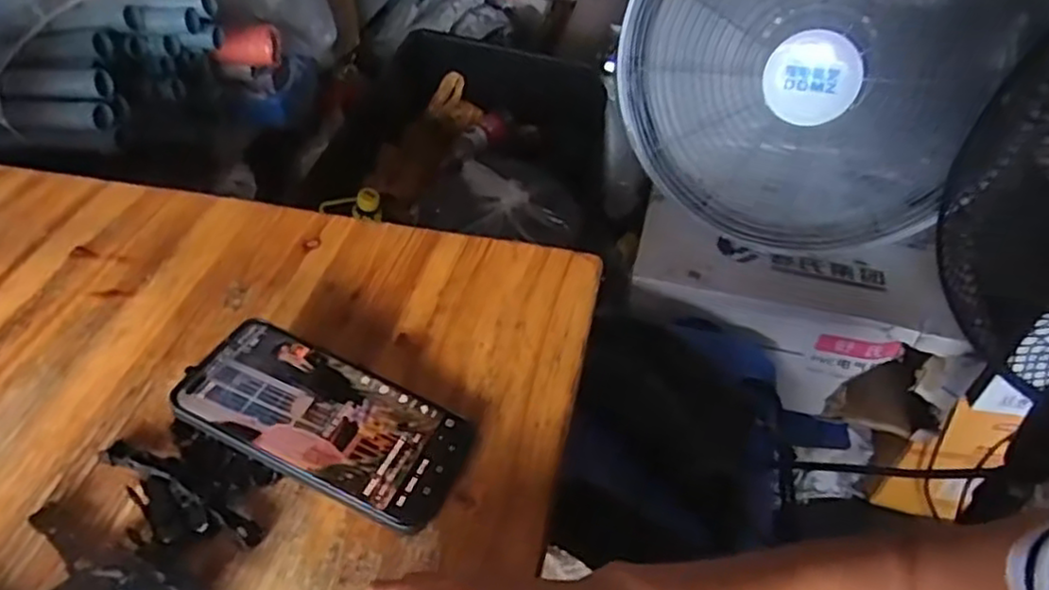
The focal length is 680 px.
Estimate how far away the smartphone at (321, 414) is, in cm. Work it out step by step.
Edges: (186, 368), (445, 498)
Actual size across the view ≈ 16.9 cm
Size in pixels = sqrt((445 - 186)^2 + (498 - 368)^2) = 290 px
Distance from the camera = focal length * actual size / size in pixels = 680 * 16.9 / 290 = 39.6 cm
